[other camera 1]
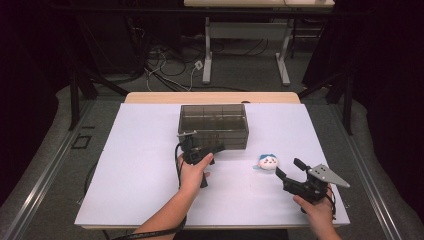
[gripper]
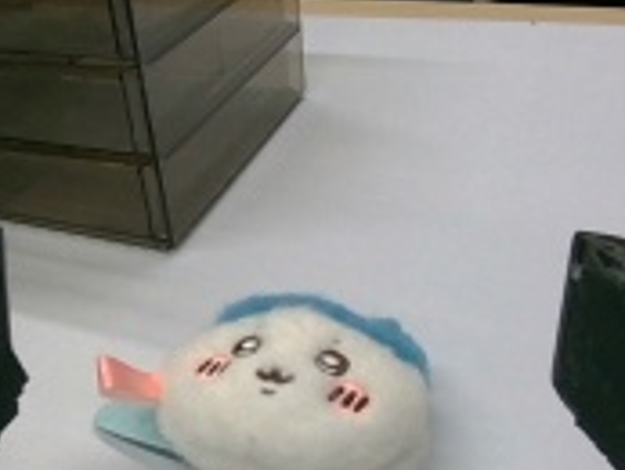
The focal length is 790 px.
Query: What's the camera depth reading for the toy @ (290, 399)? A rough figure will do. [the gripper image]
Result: 7 inches
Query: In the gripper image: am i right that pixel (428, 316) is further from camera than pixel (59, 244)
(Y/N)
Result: N
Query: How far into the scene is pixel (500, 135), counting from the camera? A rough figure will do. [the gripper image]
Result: 13 inches
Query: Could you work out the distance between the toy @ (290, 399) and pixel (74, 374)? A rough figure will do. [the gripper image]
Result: 3 inches
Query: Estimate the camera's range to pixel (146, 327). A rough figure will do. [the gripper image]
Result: 9 inches
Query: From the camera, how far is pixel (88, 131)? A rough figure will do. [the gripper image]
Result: 10 inches
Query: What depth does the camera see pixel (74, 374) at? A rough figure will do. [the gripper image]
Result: 9 inches
